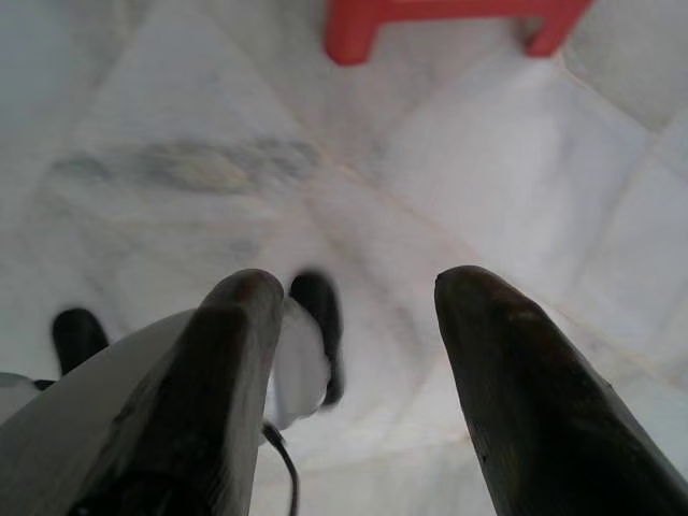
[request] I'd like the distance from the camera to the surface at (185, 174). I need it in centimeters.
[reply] 61.5 cm.
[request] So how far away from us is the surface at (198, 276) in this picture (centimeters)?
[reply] 62.5 cm.
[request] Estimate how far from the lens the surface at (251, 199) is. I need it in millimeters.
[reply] 619 mm.
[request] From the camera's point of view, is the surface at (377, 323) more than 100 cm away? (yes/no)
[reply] No.
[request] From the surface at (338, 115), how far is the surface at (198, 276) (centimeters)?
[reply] 30.4 cm.
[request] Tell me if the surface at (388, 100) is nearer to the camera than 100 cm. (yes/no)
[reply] Yes.
